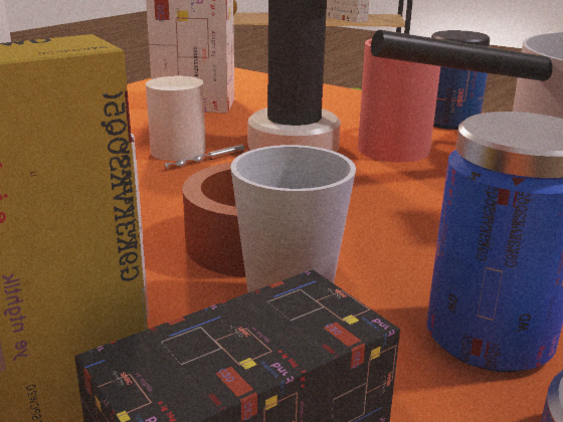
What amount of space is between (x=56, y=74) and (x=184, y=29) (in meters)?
0.553

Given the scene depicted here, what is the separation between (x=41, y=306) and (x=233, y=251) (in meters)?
0.185

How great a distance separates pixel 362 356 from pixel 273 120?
424 mm

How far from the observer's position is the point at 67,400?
301 mm

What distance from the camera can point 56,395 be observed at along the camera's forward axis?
11.66 inches

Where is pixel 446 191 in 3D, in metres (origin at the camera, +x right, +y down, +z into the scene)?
(0.089, -0.011, 0.354)

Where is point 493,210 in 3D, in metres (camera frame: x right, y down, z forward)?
(0.105, 0.000, 0.326)

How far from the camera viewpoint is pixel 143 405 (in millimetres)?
230

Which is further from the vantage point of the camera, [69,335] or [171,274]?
[171,274]

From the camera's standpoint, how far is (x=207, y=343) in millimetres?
263

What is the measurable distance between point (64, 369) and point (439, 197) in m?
0.387

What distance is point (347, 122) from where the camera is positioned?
0.782 meters

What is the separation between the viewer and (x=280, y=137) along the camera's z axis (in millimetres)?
640

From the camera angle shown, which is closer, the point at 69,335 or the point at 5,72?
the point at 5,72

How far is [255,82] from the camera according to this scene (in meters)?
0.949

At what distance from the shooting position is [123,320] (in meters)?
0.300

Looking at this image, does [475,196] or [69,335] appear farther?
[475,196]
